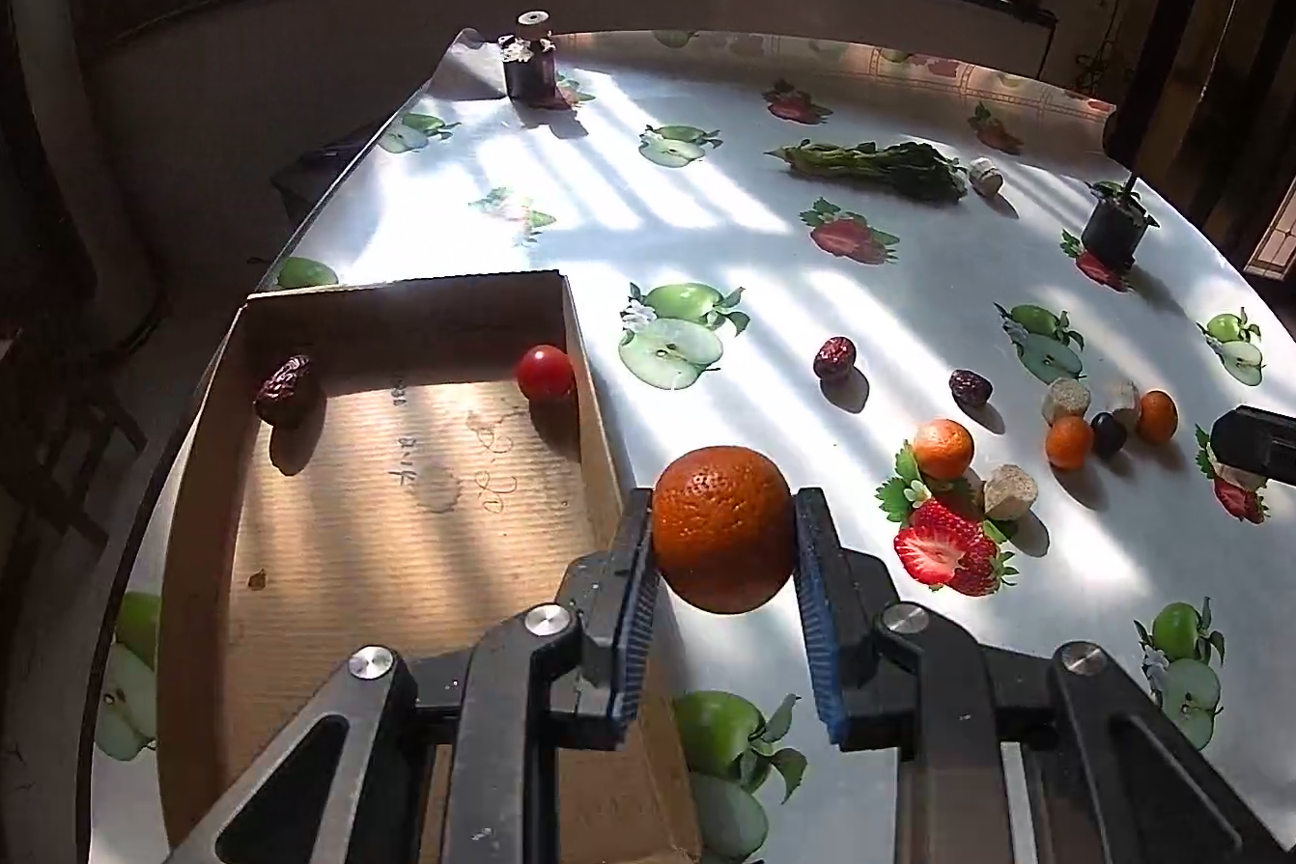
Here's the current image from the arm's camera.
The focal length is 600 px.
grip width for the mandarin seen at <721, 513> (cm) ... 2.6
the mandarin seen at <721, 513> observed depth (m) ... 0.105
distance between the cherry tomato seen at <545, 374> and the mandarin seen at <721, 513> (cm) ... 20.1
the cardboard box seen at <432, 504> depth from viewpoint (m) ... 0.247
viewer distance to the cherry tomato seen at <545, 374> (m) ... 0.284
